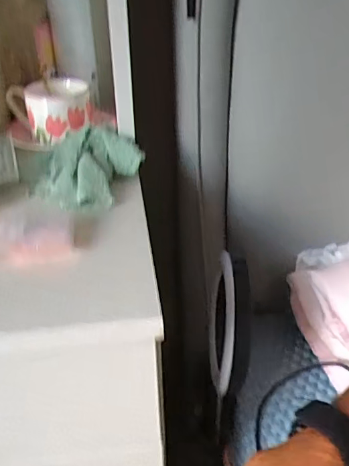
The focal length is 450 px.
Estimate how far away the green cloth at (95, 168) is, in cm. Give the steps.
Opposite edges: (109, 127), (67, 210)
Physical size ≈ 9.6 cm
Size in the image = sqrt((109 - 67)^2 + (210 - 127)^2) = 93 px
Depth = focal length * physical size / size in the image = 450 * 9.6 / 93 = 46.5 cm
